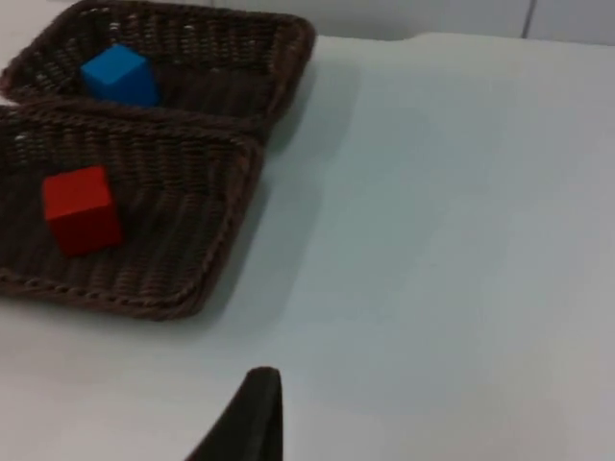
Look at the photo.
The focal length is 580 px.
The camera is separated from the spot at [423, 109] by 63.3 centimetres.
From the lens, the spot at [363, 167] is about 57.7 centimetres away.
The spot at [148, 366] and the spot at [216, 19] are 39.7 centimetres apart.
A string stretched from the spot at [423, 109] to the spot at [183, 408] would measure 40.2 centimetres.
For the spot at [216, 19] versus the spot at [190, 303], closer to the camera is the spot at [190, 303].
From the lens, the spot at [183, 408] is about 42.0 centimetres away.
